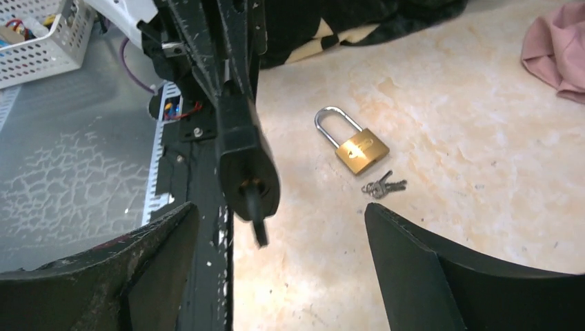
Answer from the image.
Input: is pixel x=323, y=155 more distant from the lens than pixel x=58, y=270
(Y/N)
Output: Y.
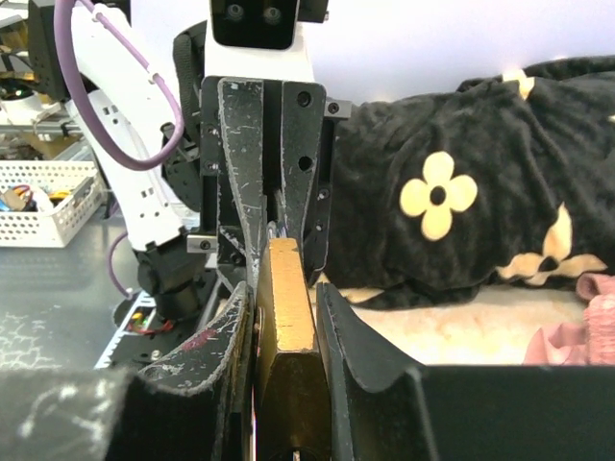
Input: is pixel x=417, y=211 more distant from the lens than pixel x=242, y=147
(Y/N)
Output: Y.
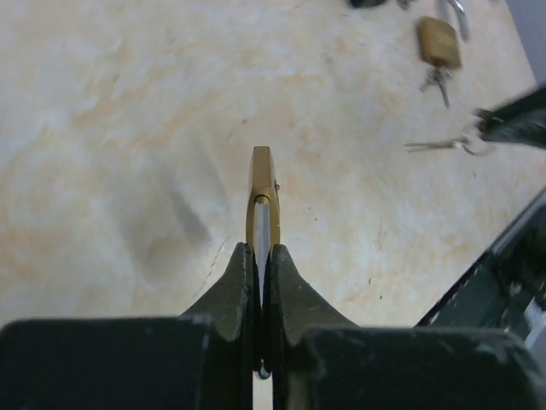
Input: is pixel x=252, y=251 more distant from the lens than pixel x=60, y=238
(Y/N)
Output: N.
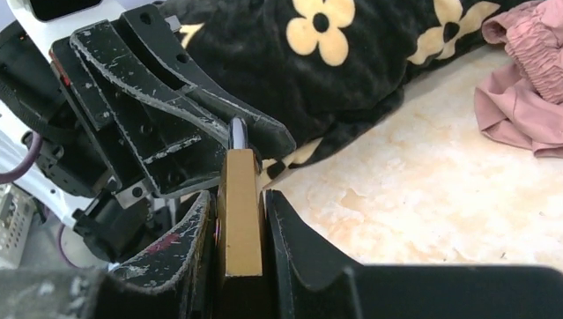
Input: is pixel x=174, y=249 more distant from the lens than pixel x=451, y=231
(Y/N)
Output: N.
